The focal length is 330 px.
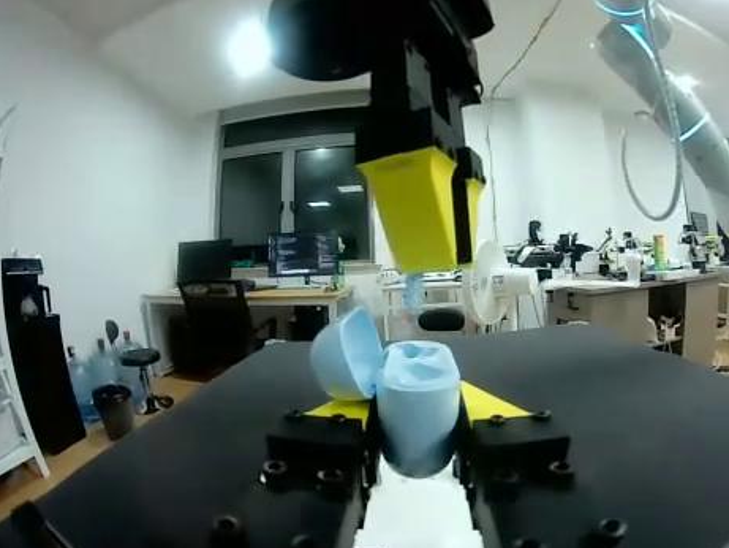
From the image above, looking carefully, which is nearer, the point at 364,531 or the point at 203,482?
the point at 364,531

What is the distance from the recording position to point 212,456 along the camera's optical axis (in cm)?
23.9

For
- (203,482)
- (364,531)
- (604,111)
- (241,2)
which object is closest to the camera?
(364,531)

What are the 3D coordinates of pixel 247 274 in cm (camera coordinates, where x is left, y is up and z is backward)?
(102.9, -1.4, -279.4)

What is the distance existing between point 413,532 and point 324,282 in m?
2.357

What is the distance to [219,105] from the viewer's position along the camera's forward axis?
2.669m

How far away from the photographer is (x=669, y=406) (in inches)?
7.95

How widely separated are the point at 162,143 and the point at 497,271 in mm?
2803

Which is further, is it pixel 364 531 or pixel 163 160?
pixel 163 160

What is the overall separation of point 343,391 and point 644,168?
11.893ft

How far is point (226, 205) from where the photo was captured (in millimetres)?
3078

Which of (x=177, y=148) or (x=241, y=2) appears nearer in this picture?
(x=241, y=2)

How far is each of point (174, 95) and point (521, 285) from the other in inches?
120.17

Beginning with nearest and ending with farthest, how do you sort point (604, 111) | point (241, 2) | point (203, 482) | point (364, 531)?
point (364, 531), point (203, 482), point (241, 2), point (604, 111)

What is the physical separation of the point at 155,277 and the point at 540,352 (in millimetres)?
2795

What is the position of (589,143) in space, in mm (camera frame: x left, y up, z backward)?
(-1964, 1169, -2300)

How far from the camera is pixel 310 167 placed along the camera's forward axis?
116.37 inches

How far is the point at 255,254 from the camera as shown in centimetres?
304.7

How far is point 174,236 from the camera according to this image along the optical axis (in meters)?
2.623

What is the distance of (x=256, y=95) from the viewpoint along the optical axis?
2628 mm

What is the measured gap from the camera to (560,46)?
1737 mm

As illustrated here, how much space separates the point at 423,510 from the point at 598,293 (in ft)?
4.800

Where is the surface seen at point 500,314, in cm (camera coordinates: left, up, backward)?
(-50.3, -15.5, -116.3)
